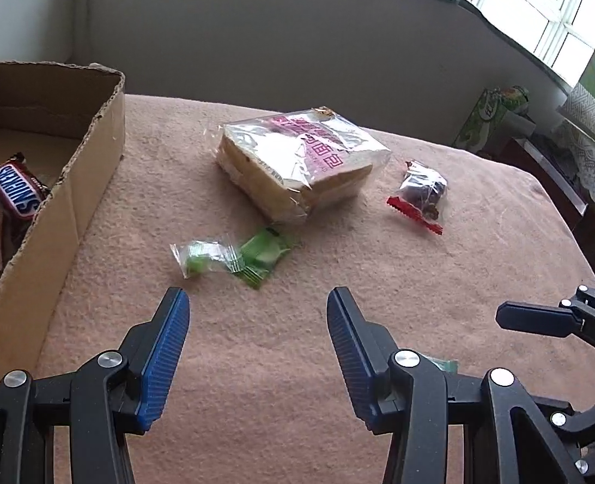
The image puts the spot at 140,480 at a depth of 10.6 cm.
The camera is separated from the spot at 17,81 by 16.7 cm.
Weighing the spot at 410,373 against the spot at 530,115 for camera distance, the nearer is the spot at 410,373.
